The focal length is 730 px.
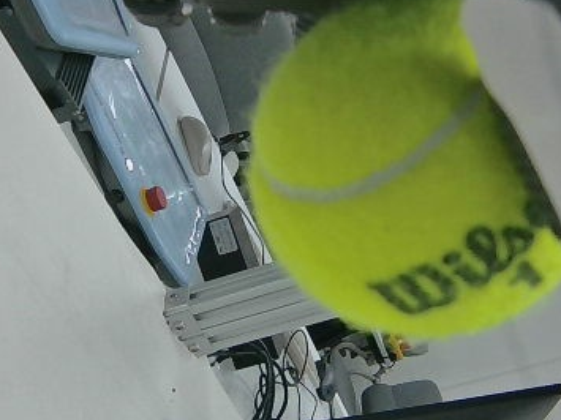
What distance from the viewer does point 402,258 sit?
113mm

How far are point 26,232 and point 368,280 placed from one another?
40.3 centimetres

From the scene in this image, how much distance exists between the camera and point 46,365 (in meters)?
0.459

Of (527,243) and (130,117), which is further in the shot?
(130,117)

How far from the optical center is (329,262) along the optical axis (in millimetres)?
121

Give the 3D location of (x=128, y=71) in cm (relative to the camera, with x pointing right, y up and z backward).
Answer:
(-19.4, 17.7, -92.2)

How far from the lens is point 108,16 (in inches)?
28.58

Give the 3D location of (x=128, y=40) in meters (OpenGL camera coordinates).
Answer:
(-0.160, 0.179, -0.760)

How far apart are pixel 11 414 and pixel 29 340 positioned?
52 mm

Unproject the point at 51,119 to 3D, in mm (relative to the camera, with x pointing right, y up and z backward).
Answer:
(-180, 71, -563)

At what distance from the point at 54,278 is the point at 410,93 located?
17.19 inches

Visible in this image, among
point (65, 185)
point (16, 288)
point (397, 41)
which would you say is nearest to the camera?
point (397, 41)

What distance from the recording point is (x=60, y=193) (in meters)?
0.543

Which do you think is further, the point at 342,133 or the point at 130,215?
the point at 130,215

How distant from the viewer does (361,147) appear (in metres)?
0.108

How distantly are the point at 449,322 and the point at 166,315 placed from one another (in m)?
0.559

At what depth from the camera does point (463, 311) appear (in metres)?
0.125

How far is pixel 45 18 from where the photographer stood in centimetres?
58.2

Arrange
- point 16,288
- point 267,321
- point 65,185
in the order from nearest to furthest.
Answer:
1. point 16,288
2. point 65,185
3. point 267,321

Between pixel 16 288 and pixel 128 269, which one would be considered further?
pixel 128 269

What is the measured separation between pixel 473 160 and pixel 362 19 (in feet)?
0.083

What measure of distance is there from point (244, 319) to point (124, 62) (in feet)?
1.353

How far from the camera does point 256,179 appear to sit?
0.399 feet
